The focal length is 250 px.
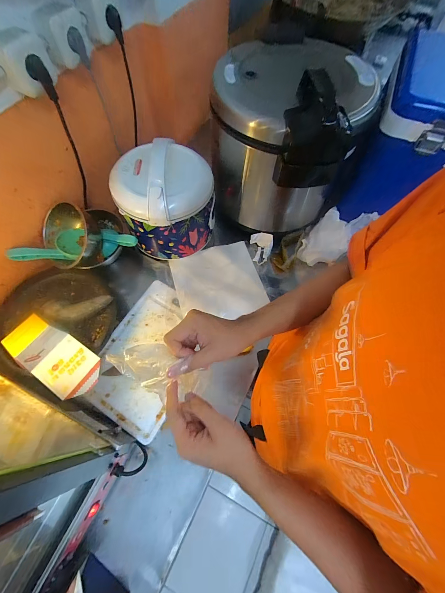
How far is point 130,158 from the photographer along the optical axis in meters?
0.630

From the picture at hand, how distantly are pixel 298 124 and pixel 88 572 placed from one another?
0.970 metres

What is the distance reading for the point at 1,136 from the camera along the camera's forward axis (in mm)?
524

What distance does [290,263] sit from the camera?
0.759 meters

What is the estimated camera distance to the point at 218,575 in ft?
3.915

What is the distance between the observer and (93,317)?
2.158ft

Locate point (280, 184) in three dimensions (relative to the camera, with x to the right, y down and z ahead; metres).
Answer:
(0.130, -0.252, 0.557)

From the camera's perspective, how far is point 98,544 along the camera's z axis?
0.519 metres

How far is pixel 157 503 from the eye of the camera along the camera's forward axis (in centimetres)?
53.1

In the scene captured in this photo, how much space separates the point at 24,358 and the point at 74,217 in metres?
0.389

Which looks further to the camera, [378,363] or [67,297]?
[67,297]

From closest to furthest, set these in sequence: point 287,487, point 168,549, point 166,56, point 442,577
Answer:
point 442,577 → point 287,487 → point 168,549 → point 166,56

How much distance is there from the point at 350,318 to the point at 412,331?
0.215 ft

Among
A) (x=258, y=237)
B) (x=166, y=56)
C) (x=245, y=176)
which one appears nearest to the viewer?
(x=245, y=176)

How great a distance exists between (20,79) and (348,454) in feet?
2.712

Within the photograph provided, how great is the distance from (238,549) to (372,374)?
157.3 centimetres

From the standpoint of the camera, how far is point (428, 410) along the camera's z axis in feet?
0.562

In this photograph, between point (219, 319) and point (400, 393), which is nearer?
point (400, 393)

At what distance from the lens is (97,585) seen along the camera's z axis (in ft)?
1.592

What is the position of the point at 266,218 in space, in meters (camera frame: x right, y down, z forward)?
(0.130, -0.229, 0.732)

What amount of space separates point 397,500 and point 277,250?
72.5 cm

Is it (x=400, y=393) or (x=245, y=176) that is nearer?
(x=400, y=393)

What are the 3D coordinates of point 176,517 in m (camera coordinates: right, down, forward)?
(-0.095, 0.462, 0.518)
